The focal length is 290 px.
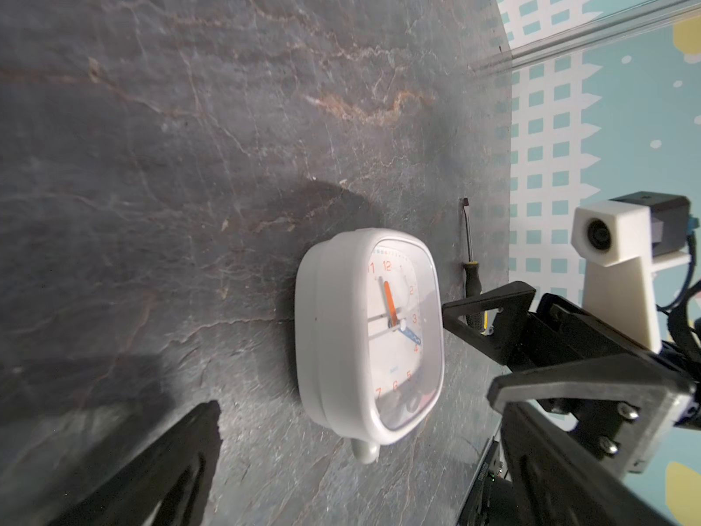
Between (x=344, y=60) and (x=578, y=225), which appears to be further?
(x=578, y=225)

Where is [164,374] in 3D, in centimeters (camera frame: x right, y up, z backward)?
(-6.1, -3.4, -9.9)

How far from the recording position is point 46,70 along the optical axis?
2.92 inches

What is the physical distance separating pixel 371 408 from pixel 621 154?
76.6cm

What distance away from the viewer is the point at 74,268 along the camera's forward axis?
8.0 centimetres

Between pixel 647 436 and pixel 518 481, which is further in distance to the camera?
pixel 647 436

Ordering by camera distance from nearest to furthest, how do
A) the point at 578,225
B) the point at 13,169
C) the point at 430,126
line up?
the point at 13,169
the point at 578,225
the point at 430,126

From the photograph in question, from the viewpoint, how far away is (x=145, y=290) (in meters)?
0.093

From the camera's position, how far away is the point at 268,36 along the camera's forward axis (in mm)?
126

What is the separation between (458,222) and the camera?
342mm

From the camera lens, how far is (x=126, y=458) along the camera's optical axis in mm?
91

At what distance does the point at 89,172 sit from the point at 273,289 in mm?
72

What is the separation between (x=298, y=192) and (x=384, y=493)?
0.208m

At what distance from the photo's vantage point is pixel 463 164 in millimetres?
353

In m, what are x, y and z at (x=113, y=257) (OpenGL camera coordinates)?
(-0.069, 0.001, -0.086)

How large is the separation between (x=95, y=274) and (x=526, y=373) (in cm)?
19.2

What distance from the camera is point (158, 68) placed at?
9.3 cm

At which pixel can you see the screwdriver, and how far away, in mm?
(468, 255), 364 mm
